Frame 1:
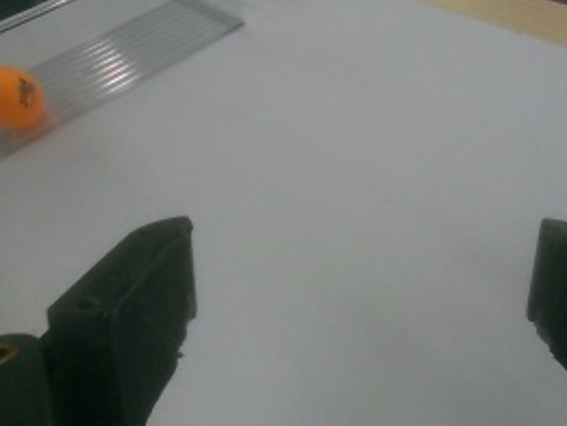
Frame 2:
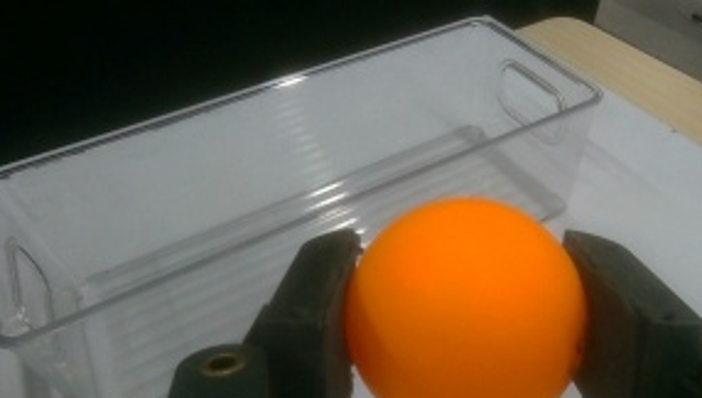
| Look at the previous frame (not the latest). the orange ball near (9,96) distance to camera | 12.4in |
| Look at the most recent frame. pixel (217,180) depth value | 11.3in |
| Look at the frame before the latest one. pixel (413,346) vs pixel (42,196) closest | Pixel (413,346) |
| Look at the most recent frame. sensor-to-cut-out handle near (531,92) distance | 11.3in |
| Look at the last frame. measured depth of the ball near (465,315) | 2.8in |
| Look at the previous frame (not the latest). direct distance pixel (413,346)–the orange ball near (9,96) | 11.4in |
